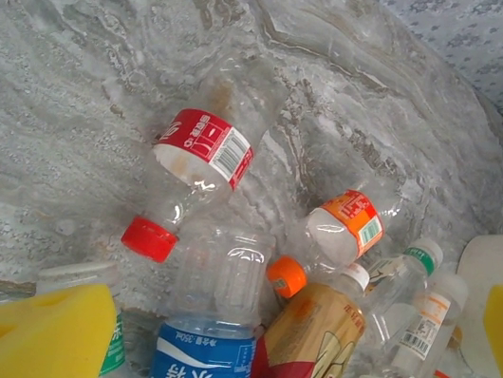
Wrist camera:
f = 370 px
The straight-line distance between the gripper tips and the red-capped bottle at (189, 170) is 16.1cm.
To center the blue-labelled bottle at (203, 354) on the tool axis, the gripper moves 5.6cm left and 12.5cm down.
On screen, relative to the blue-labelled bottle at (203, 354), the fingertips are higher.
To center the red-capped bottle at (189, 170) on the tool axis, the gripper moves 6.9cm left and 3.3cm down.
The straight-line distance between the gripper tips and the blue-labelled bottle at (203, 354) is 15.9cm.
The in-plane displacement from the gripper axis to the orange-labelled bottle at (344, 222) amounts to 4.2cm right and 11.6cm down.
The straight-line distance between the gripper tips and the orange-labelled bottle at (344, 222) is 24.2cm.
